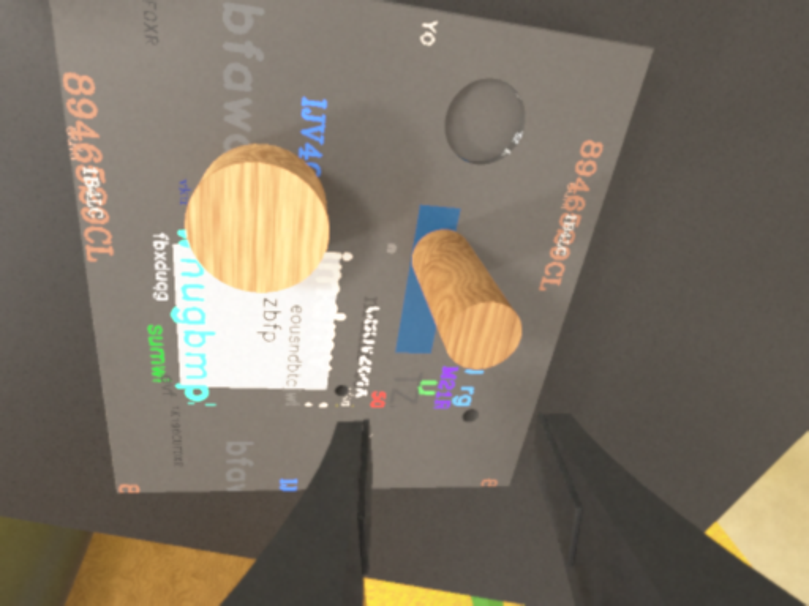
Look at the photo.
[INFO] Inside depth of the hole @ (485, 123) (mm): 4 mm
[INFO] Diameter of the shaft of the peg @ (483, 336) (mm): 19 mm
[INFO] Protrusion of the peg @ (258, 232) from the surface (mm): 19 mm
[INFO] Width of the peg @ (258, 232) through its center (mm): 35 mm
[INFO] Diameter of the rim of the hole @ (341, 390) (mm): 5 mm
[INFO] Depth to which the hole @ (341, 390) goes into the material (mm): 6 mm
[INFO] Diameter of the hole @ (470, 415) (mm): 7 mm
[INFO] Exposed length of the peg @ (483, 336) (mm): 46 mm
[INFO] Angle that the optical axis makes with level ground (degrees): 60 degrees
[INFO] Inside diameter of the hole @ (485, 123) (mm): 23 mm
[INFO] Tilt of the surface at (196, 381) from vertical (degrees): 90 degrees
